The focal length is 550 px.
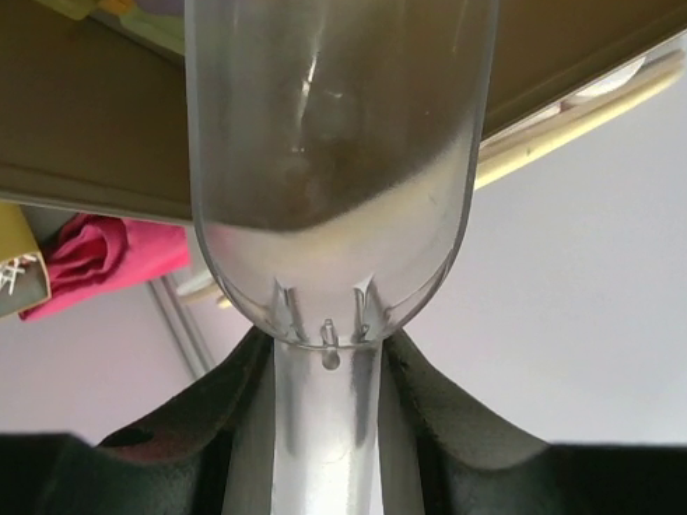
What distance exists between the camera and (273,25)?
0.122m

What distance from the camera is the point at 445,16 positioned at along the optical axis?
13.0 centimetres

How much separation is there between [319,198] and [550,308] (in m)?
0.428

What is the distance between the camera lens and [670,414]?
458mm

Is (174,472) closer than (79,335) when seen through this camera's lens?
Yes

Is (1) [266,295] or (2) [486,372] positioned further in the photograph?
(2) [486,372]

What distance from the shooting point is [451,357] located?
0.574m

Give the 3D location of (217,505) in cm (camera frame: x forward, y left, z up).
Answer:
(6.7, 1.5, -3.0)

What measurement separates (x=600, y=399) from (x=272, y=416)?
45.9cm

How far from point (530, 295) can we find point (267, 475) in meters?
0.442

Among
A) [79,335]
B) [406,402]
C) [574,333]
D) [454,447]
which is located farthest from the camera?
[79,335]

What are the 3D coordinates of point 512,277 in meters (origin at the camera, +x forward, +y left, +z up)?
(0.516, -0.159, -0.019)

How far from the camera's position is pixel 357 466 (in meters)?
0.125

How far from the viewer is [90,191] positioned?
0.181 metres

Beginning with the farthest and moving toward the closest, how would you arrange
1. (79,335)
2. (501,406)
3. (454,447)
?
(79,335), (501,406), (454,447)

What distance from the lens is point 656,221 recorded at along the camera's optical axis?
0.434 metres

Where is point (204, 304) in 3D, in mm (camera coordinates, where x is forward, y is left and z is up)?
(786, 198, -67)

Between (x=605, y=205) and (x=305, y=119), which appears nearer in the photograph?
(x=305, y=119)

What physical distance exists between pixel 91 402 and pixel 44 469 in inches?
28.48

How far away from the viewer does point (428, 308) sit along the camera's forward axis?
0.577 m

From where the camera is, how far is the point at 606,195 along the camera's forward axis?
451 millimetres

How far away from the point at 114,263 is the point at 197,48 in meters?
0.372

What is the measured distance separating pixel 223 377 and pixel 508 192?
445 mm
